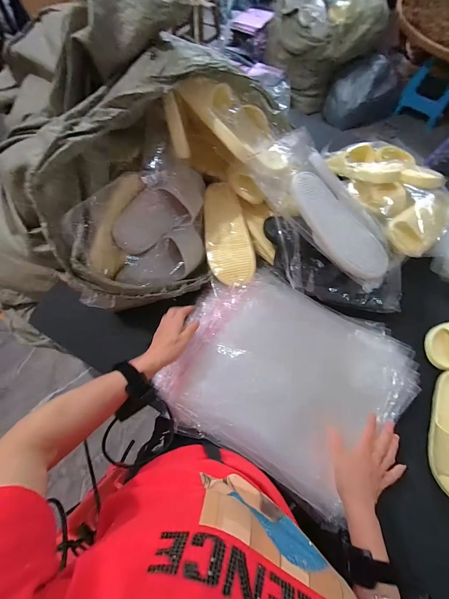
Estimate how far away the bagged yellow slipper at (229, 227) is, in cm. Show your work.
Edge pixels: (218, 182), (235, 285)
Real size across the view ~ 24.5 cm
Size in pixels = sqrt((235 - 218)**2 + (285 - 182)**2) = 104 px
Focal length ~ 270 px
Depth = focal length * real size / size in pixels = 270 * 24.5 / 104 = 63.6 cm
